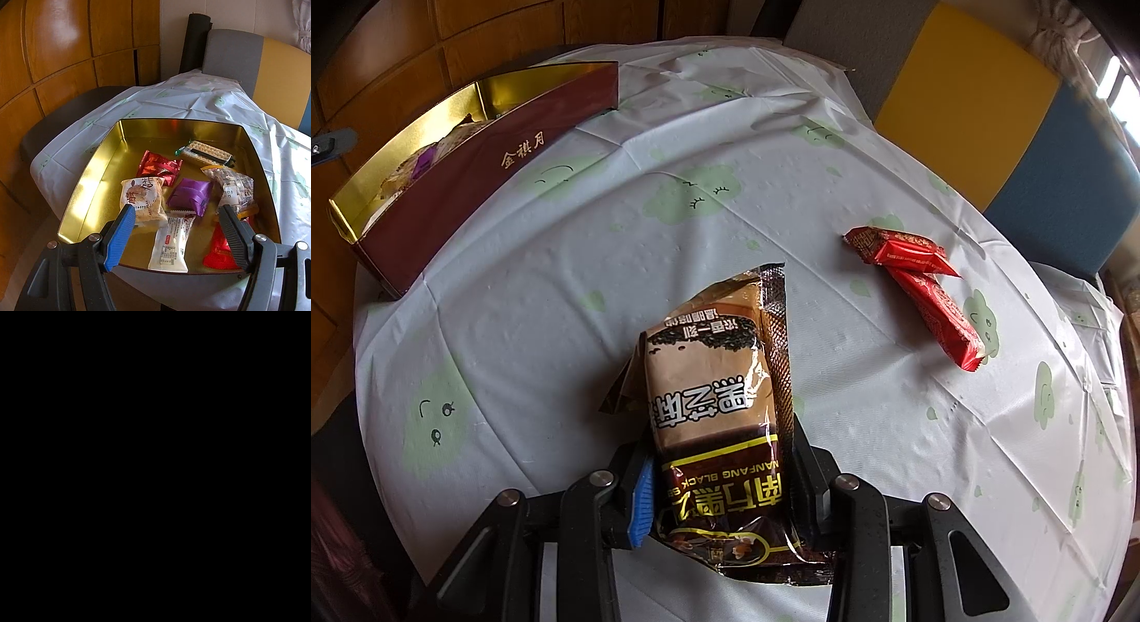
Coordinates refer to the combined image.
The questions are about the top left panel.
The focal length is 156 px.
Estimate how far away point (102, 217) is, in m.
0.214
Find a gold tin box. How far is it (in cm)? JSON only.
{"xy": [97, 170], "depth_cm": 25.1}
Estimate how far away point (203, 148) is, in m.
0.294
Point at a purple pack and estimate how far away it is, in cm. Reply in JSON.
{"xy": [190, 195], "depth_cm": 20.4}
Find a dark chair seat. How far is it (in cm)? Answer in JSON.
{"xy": [61, 125], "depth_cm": 42.5}
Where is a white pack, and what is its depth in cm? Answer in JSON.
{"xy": [172, 243], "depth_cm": 17.3}
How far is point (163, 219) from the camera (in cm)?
19.4
